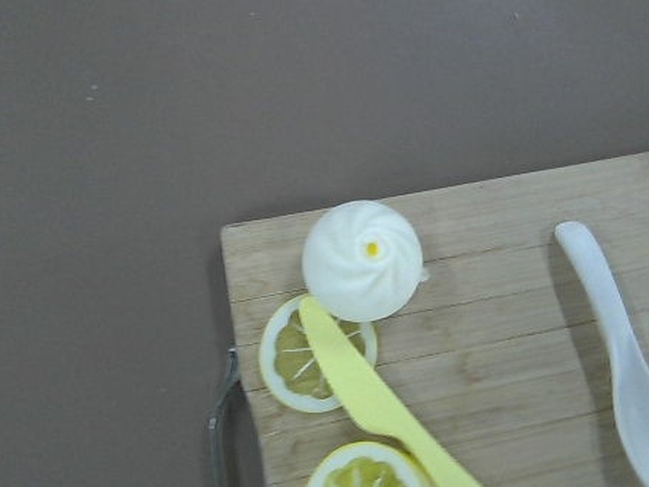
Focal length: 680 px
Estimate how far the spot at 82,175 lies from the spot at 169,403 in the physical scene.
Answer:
approx 12.8 cm
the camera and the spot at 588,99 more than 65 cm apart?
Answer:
No
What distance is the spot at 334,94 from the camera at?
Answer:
Roughly 38.4 cm from the viewpoint.
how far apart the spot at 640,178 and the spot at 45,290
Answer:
32.5 cm
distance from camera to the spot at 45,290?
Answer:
35.3 cm, roughly.
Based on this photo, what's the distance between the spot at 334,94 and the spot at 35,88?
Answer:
approx 16.2 cm
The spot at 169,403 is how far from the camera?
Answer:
It's 34.4 cm away.
